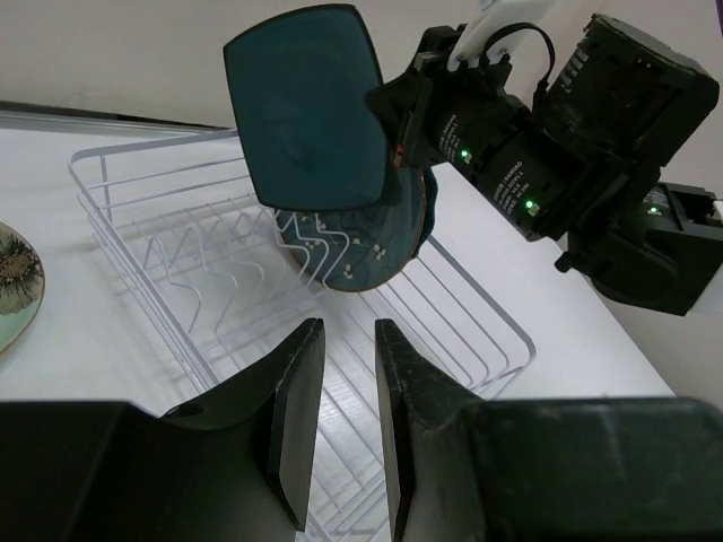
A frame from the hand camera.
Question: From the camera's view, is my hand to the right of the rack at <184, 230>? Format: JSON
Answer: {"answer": true}

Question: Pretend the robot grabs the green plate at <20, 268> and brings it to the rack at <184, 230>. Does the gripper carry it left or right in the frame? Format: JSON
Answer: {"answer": "right"}

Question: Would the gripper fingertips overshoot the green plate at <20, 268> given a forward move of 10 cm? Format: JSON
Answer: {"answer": false}

